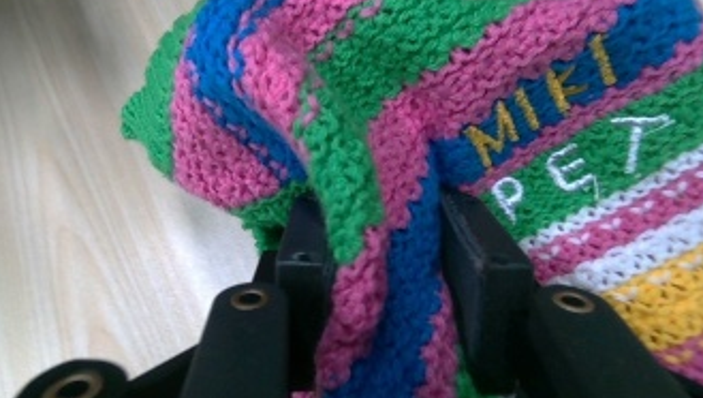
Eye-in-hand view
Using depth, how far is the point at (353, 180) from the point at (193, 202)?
about 9.8 cm
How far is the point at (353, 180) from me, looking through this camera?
about 7.3 cm
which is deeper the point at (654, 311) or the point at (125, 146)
the point at (125, 146)
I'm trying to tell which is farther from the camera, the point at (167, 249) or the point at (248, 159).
the point at (167, 249)
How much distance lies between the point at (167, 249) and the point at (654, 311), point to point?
about 13.4 cm
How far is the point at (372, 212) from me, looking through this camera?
about 7.5 cm
